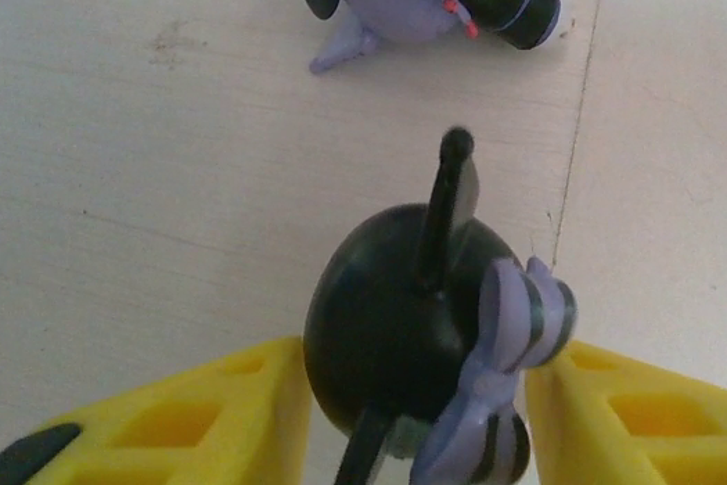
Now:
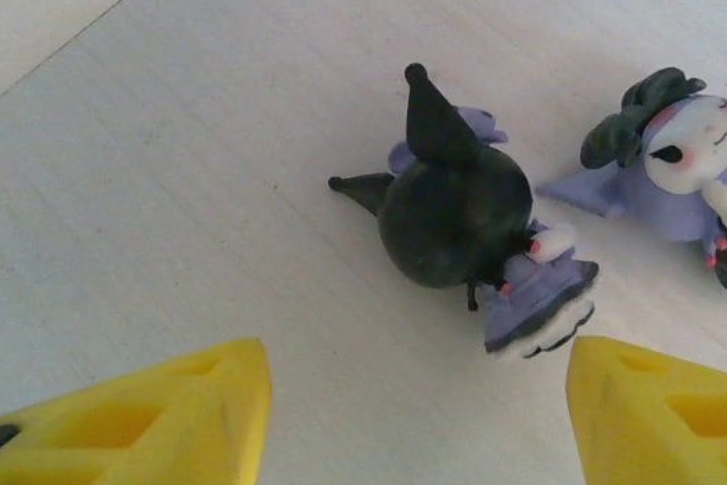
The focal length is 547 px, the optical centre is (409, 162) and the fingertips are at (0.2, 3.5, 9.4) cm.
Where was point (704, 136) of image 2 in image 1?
out of view
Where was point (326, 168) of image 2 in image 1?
[122, 169]
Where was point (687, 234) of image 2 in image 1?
[435, 20]
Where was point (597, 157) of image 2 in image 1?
[322, 3]
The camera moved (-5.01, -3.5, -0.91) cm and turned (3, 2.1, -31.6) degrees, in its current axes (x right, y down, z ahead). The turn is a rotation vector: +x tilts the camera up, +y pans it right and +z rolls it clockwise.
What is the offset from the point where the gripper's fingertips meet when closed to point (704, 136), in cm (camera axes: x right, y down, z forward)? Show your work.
Match in image 1: out of view, so can't triangulate
Depth ≈ 11.7 cm
Right of the camera = (x - centre x) * depth / focal length = (704 - 409) * 11.7 / 547 = 6.3 cm
Down from the camera = (y - centre y) * depth / focal length = (136 - 162) * 11.7 / 547 = -0.6 cm
From the fingertips = (right, down, depth) - fingertips = (6.3, -0.6, 11.7) - (0.2, 3.5, 9.4) = (6.1, -4.1, 2.3) cm
Between the fingers? no
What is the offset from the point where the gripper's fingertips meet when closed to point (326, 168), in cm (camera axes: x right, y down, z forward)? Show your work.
Match in image 1: (122, 169)
Lens distortion: small
Corrected for the turn = (122, 169) rotated by (-3, -2.1, 31.6) degrees = (131, 38)
Disparity in x = 131 - 326 = -195 px
Pixels from centre = 131 - 409 = -278 px
Depth = (focal length * move right - pixels from centre * move ahead) / disparity = (547 * (-5.01) - (-278) * (-0.91)) / (-195) = (-2740.47 - 252.98) / (-195) = -2993.45 / (-195) = 15.4 cm
Right of the camera = (x - centre x) * depth / focal length = (326 - 409) * 15.4 / 547 = -2.3 cm
Down from the camera = (y - centre y) * depth / focal length = (168 - 162) * 15.4 / 547 = 0.2 cm
From the fingertips = (right, down, depth) - fingertips = (-2.3, 0.2, 15.4) - (0.2, 3.5, 9.4) = (-2.5, -3.3, 6.0) cm
Between the fingers? no
